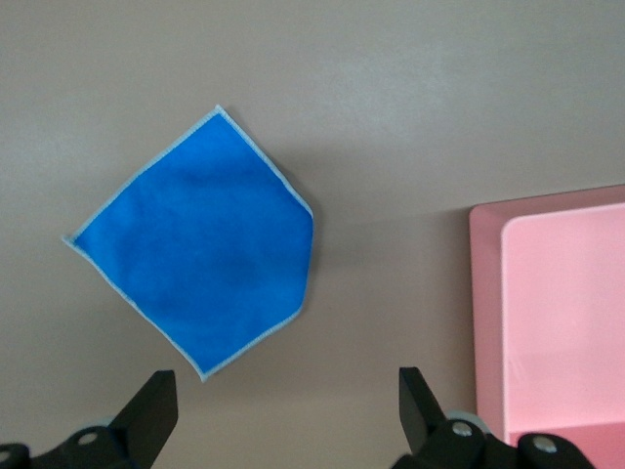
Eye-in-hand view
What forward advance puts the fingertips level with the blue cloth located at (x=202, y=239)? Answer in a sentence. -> Moving straight along its axis, the tool tip reaches the level of the blue cloth after 0.267 metres.
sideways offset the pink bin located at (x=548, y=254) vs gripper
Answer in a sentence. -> The lateral shift required before the jaws line up with the pink bin is 0.272 metres to the right.
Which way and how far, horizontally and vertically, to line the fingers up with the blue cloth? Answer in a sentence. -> The horizontal and vertical correction to target the blue cloth is 0.113 metres to the left and 0.025 metres up.
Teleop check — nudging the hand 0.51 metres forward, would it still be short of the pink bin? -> Nope
